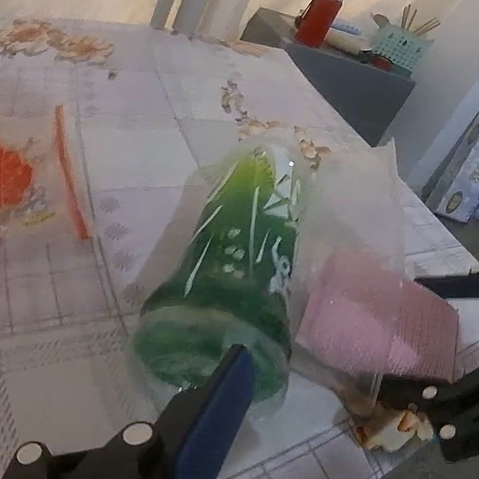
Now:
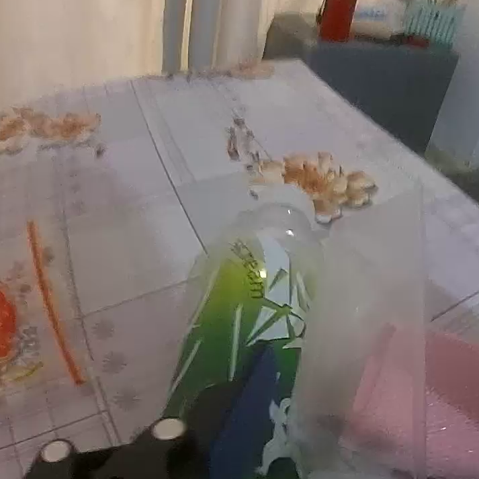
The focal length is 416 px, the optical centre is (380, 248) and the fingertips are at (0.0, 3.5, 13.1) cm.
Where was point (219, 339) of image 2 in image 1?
[240, 204]
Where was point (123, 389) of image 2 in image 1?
[123, 252]
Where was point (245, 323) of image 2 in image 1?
[260, 199]
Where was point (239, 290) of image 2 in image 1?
[257, 177]
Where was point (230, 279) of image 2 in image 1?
[250, 169]
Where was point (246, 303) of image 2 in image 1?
[263, 186]
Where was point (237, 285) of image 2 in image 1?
[256, 174]
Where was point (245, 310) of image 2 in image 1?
[261, 191]
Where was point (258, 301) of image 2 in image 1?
[270, 189]
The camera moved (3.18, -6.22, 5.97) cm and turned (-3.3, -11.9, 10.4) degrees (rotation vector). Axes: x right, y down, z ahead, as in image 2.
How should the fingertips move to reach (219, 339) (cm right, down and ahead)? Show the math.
Same point in image 1: (240, 204)
Lens distortion: large, but it has little effect on this depth
Without the rotation = (240, 204) rotated by (3.3, 11.9, -10.4) degrees = (323, 200)
Disparity in y = 200 − 339 = -139 px
Pixels from centre = 200 − 248 = -48 px
Depth = (focal length × move down − pixels from centre × move ahead) ÷ disparity = (416 × (-6.22) − (-48) × 5.97) ÷ (-139) = (-2587.52 − (-286.56)) ÷ (-139) = -2300.96 ÷ (-139) = 16.6 cm
Right of the camera ≈ -6.9 cm
Down from the camera ≈ 3.9 cm
From the fingertips = (right, down, depth) − fingertips = (-6.9, 3.9, 16.6) − (0.0, 3.5, 13.1) = (-6.9, 0.4, 3.5) cm
Between the fingers? no
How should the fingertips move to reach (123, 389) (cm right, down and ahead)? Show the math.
Same point in image 1: (123, 252)
Lens distortion: too large to triangulate
Depth ≈ 18.1 cm
Right of the camera ≈ -13.6 cm
Down from the camera ≈ 7.5 cm
From the fingertips = (right, down, depth) − fingertips = (-13.6, 7.5, 18.1) − (0.0, 3.5, 13.1) = (-13.6, 4.0, 5.0) cm
Between the fingers? no
